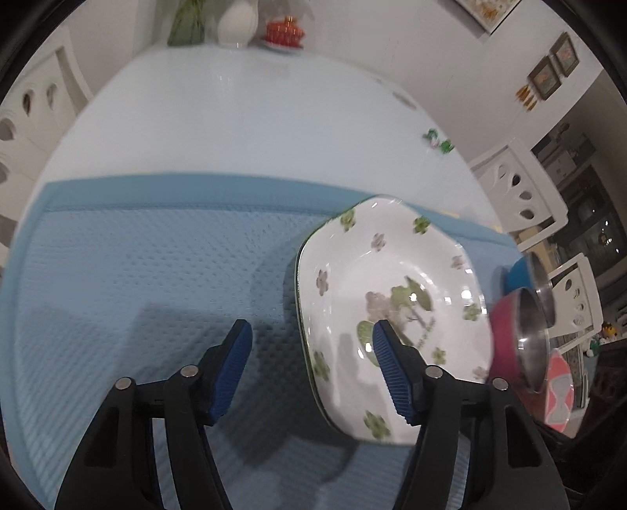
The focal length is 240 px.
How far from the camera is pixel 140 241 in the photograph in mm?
128

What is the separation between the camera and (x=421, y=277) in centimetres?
19.8

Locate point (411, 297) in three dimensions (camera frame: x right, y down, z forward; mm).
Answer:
(83, 30, 184)

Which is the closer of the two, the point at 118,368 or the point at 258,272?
the point at 118,368

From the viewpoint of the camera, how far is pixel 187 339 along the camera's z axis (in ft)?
0.39

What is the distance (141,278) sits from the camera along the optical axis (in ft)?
0.39

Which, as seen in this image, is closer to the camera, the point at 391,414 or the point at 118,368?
the point at 118,368

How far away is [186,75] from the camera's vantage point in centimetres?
25.0

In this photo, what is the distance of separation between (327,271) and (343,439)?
0.11m

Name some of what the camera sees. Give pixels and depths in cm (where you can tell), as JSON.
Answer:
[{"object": "white flowered plate", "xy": [396, 314], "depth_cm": 17.1}, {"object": "blue mat", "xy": [137, 283], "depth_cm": 11.8}, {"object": "pink bowl", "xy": [558, 392]}, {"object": "blue steel bowl", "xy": [528, 274]}, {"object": "red steel bowl", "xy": [517, 337]}, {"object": "white table", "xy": [243, 114], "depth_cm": 23.7}]

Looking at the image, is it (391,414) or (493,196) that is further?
(493,196)

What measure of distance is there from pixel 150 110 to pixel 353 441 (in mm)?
370

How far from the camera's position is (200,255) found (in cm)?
14.1

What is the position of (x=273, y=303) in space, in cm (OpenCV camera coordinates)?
(-2.3, 2.6, 14.6)

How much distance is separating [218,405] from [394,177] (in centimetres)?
29.7

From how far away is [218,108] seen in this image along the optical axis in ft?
0.75

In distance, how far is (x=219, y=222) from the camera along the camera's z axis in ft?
0.51

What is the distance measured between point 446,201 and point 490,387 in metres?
0.32
